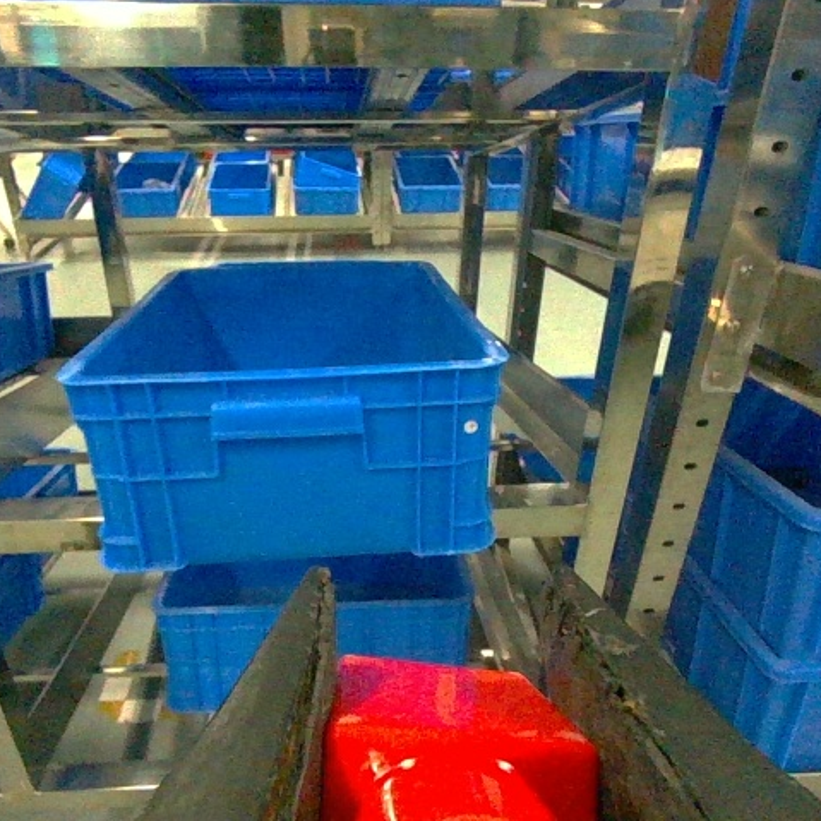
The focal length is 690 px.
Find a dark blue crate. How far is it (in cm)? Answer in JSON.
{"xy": [300, 408], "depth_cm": 47.5}
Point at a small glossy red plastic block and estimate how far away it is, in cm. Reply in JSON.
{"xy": [429, 743], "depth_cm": 7.3}
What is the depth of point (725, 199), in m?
0.574
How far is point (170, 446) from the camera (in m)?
0.494
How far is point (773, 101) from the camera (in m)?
0.525
